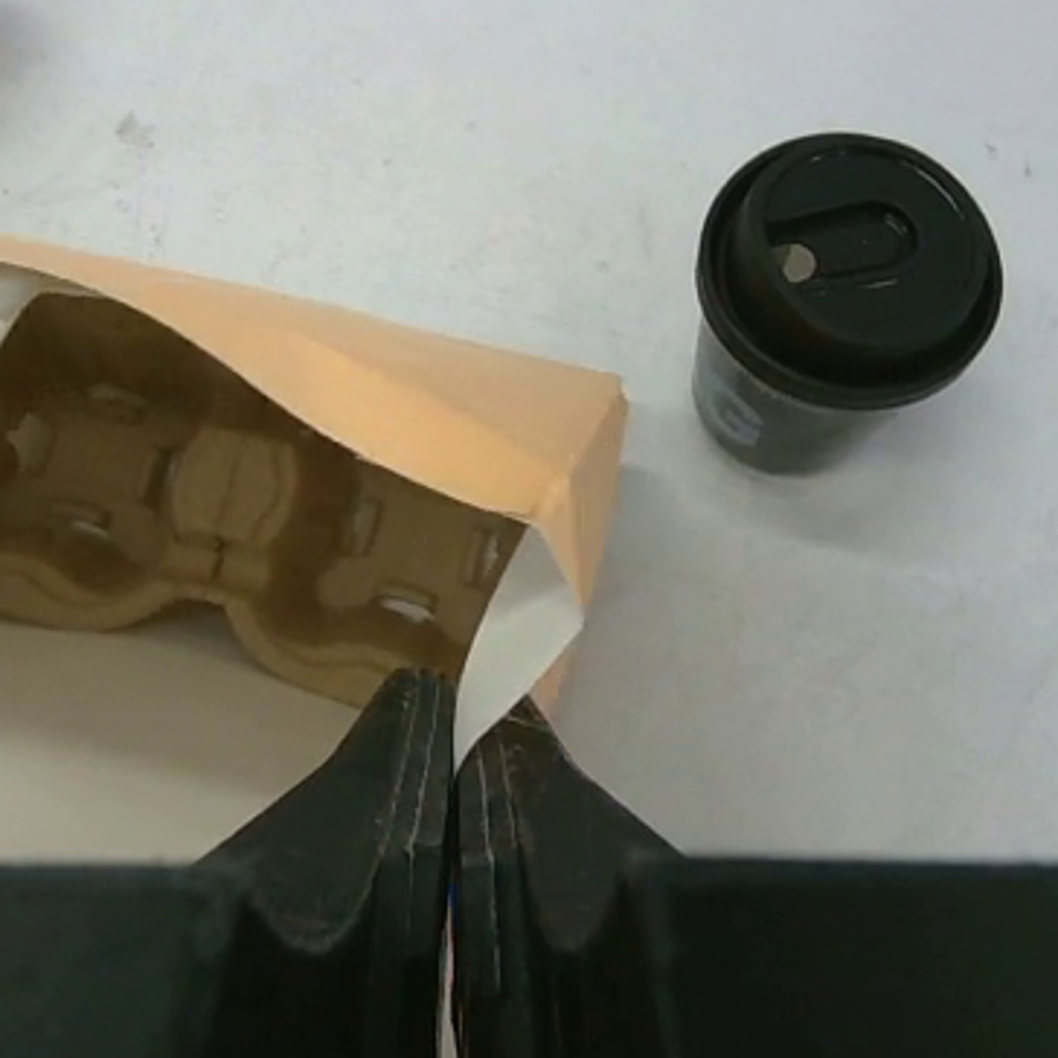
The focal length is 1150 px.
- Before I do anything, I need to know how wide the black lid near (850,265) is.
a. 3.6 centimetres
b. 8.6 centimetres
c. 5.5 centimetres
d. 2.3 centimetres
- b
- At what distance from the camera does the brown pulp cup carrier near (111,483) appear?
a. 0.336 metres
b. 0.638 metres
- a
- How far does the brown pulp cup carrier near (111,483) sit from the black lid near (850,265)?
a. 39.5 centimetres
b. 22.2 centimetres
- b
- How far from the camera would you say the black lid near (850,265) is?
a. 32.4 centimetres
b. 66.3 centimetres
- a
